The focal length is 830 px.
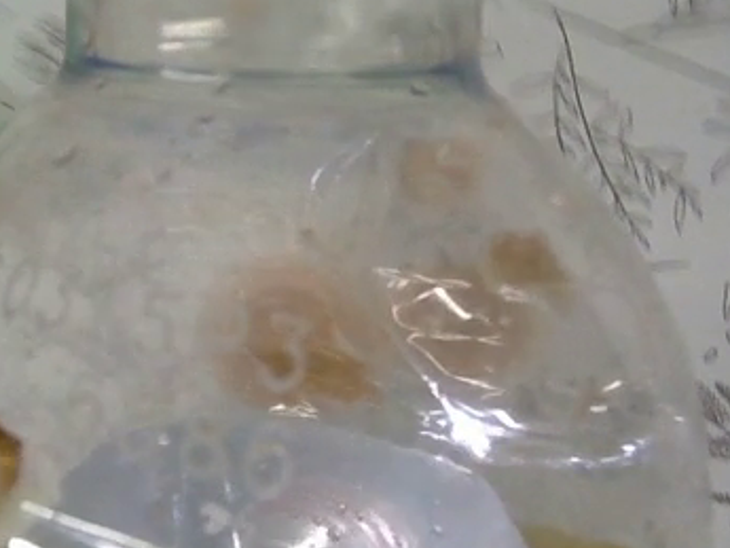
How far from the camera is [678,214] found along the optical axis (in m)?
0.180

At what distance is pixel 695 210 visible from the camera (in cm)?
18.0

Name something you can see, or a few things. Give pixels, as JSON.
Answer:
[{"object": "clear plastic bottle", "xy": [274, 381]}]

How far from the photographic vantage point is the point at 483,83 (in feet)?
0.597

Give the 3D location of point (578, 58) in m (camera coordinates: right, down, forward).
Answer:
(0.044, -0.045, 0.179)

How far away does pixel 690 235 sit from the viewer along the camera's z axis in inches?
7.10

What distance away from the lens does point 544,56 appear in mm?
180

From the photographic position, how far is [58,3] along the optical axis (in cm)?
19.0

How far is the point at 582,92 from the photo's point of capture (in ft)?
0.590

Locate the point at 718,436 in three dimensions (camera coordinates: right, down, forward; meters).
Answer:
(0.073, 0.034, 0.183)

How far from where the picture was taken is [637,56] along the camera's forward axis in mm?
178
